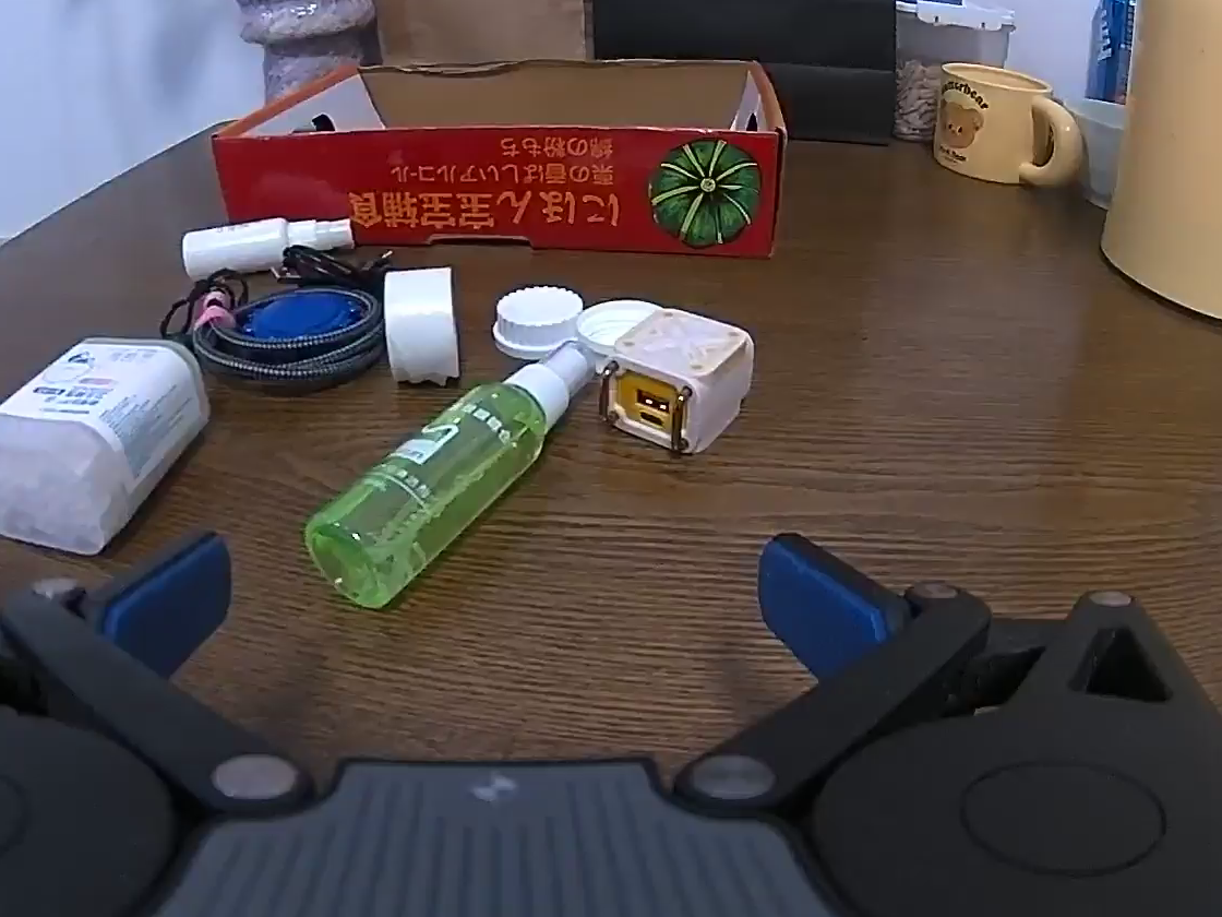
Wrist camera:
Question: If the robot visits the cube charger at (677, 395) first and then the green spray bottle at (447, 483), which way does it travel between them, right or left?
Answer: Left.

Question: Would pushing the green spray bottle at (447, 483) to the right, as seen from the camera, move it toward the cube charger at (677, 395)?
Answer: Yes.

